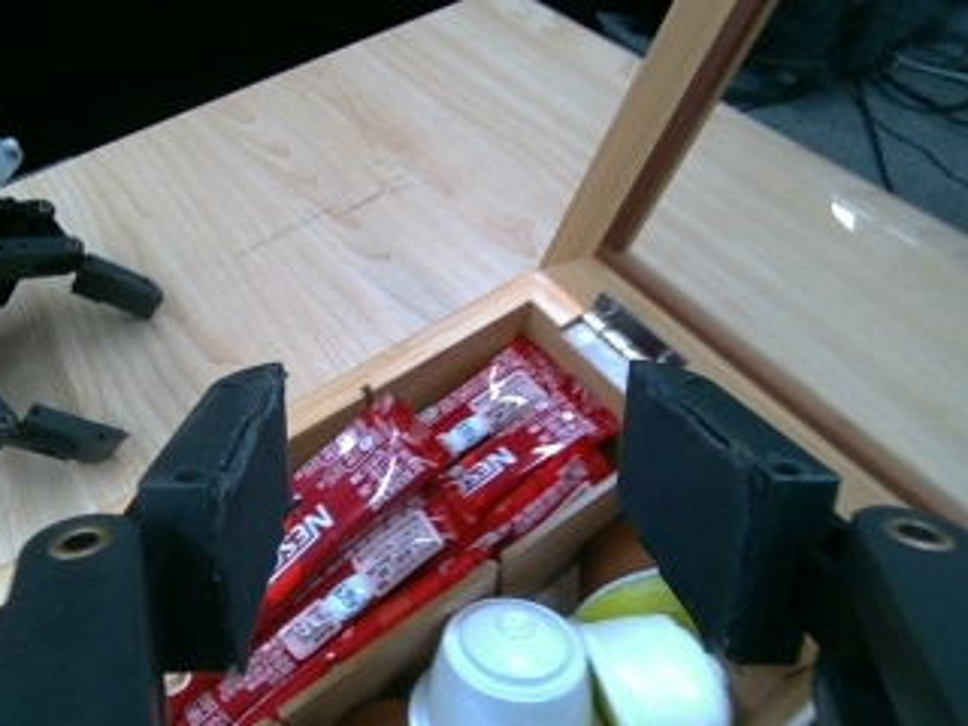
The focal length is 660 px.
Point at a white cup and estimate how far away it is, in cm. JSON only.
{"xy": [506, 676], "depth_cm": 16.0}
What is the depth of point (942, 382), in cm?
28.4
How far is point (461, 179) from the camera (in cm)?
38.6
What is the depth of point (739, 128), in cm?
39.7
